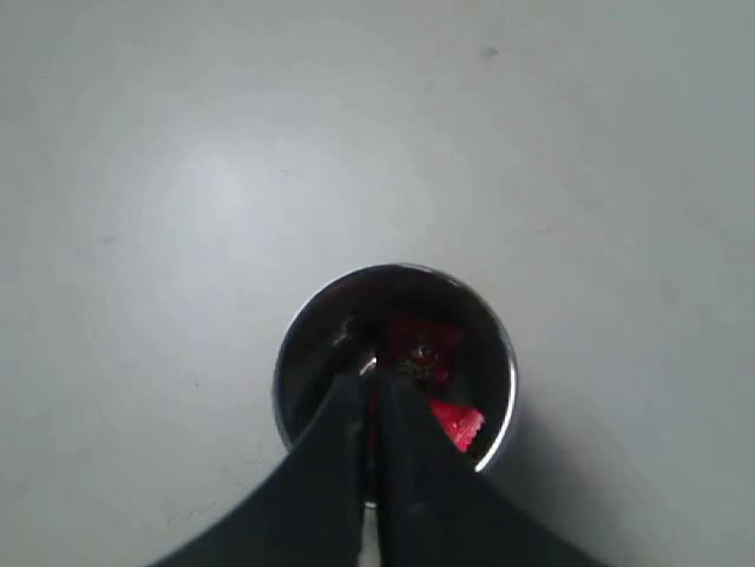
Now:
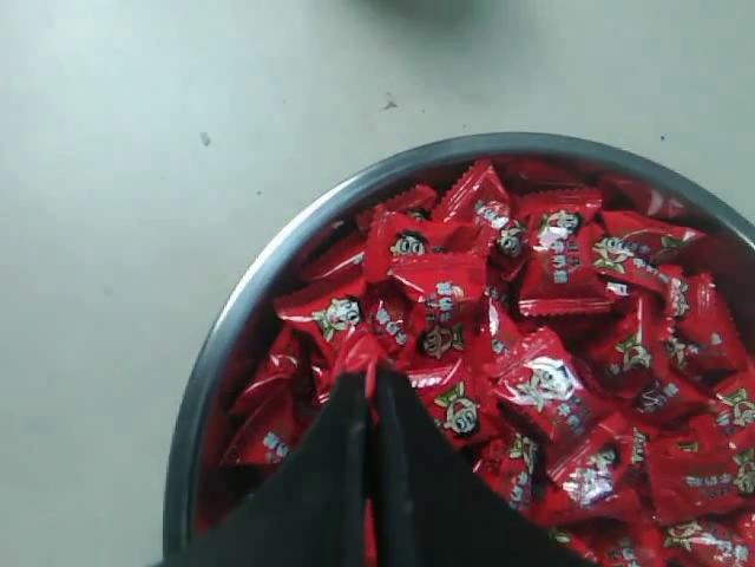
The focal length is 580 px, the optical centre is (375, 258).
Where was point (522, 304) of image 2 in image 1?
out of view
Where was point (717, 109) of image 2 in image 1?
out of view
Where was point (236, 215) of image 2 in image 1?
out of view
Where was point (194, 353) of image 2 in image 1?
out of view
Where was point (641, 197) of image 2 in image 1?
out of view
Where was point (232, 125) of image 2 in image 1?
out of view
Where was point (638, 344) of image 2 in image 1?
out of view
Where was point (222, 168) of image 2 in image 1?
out of view
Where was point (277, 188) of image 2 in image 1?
out of view
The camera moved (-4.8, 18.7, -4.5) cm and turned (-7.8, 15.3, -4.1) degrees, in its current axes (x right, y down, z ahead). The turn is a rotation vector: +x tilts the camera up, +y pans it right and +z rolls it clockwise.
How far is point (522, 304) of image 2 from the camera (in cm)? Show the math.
Match in image 1: out of view, so can't triangulate
Depth ≈ 20.1 cm
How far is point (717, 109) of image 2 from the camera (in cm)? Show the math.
Match in image 1: out of view, so can't triangulate
Depth ≈ 26.8 cm
